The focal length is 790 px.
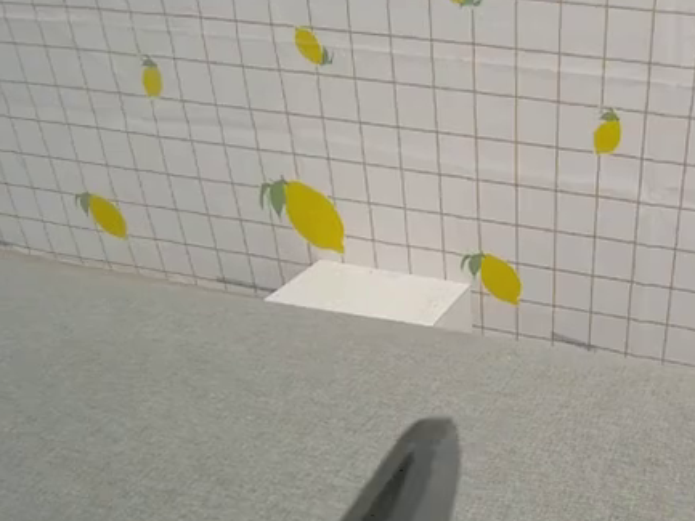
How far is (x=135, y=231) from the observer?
129.7 centimetres

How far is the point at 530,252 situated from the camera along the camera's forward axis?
98.3 centimetres

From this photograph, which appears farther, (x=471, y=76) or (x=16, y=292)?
(x=471, y=76)

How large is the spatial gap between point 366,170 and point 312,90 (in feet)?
0.368

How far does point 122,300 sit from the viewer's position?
0.564m

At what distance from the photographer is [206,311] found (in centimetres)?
53.3

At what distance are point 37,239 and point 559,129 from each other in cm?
87.1

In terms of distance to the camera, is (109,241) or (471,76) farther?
(109,241)

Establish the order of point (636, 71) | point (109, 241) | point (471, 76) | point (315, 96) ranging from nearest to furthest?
point (636, 71) → point (471, 76) → point (315, 96) → point (109, 241)

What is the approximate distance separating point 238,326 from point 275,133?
62.7cm

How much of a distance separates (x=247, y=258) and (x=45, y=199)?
33.9cm

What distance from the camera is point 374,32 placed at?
975 millimetres

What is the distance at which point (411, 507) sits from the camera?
3.58 inches

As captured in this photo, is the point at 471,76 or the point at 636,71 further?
the point at 471,76

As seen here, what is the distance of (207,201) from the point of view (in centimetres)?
120.4

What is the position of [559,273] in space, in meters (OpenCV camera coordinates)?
(0.260, 0.012, 0.974)

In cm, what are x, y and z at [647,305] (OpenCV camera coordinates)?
(36.3, 5.0, 92.9)

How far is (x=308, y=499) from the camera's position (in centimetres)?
34.1

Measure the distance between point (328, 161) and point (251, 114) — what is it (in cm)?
11.3

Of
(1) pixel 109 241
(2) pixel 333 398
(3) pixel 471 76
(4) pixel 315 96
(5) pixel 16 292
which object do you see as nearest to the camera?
(2) pixel 333 398

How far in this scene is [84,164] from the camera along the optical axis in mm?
1284

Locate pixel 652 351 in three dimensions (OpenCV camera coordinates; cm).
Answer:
(37.5, 11.0, 93.6)

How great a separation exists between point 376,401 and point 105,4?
2.892 ft
